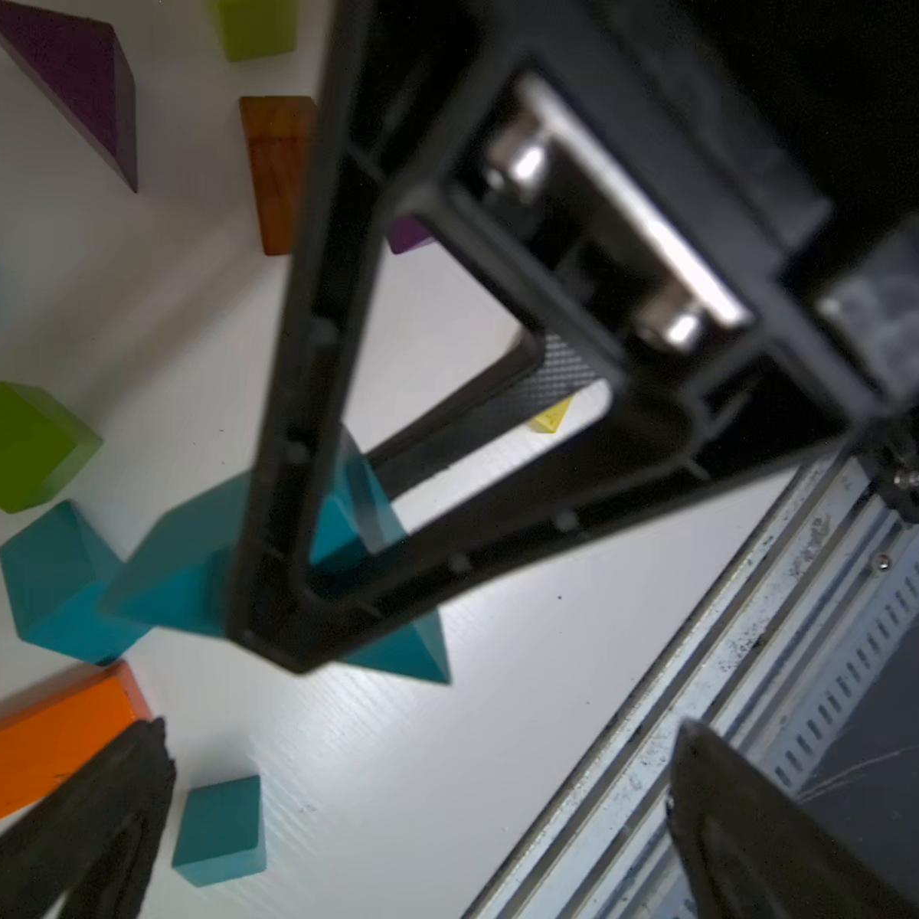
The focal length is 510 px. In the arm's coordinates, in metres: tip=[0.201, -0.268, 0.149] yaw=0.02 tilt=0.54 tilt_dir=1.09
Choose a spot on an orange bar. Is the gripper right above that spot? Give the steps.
Orange bar: pixel (0, 770)
Going straight down, the gripper lands at: (333, 578)
Offset right in the picture ≈ -0.120 m
Offset up in the picture ≈ -0.055 m
Picture right, in the arm's axes = (cos(yaw), sin(yaw)) = (cos(0.02), sin(0.02)) = (1.000, 0.020)
Picture up, in the arm's axes = (-sin(yaw), cos(yaw)) = (-0.020, 1.000)
Move = offset right × picture right + offset up × picture up = -0.120 × (1.000, 0.020) + (-0.055) × (-0.020, 1.000) = (-0.119, -0.057) m
New position = tip + move = (0.201, -0.268) + (-0.119, -0.057) = (0.082, -0.325) m
Length of the move = √((-0.119)² + (-0.057)²) = 0.132 m
Lined up (within 0.02 m)? 0.132 ≥ 0.02, so no
